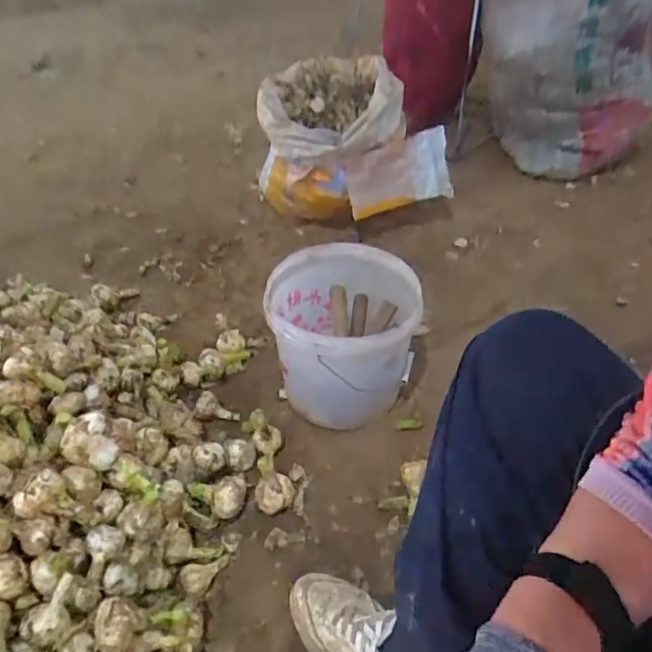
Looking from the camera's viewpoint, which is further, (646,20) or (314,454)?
(646,20)

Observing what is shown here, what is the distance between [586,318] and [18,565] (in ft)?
3.378

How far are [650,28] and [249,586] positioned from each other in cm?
145.1

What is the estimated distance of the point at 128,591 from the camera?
2.189 feet

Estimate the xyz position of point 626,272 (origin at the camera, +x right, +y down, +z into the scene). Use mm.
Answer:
(660, -117, 1158)

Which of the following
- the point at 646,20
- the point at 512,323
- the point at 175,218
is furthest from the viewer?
the point at 175,218

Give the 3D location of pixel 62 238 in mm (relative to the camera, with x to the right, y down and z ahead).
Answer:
(-643, -214, 1286)

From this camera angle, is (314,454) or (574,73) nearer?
(314,454)

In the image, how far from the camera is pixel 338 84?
3.701 feet

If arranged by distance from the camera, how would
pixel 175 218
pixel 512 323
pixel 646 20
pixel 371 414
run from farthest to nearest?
pixel 175 218 → pixel 646 20 → pixel 371 414 → pixel 512 323

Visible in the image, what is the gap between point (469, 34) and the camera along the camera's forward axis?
1490 millimetres

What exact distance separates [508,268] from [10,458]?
0.991 meters

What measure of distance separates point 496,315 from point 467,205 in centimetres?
32.7

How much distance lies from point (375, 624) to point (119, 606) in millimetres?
290

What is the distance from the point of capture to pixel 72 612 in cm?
62.8

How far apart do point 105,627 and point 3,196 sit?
109.9 centimetres

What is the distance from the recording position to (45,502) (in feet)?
2.083

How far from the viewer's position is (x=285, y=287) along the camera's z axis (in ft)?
2.955

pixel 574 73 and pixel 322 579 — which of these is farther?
pixel 574 73

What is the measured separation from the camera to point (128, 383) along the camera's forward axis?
90.1 cm

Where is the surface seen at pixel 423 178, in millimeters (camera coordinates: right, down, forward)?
(233, -350, 1252)

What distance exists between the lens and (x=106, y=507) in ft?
2.271

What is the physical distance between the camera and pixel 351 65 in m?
1.116
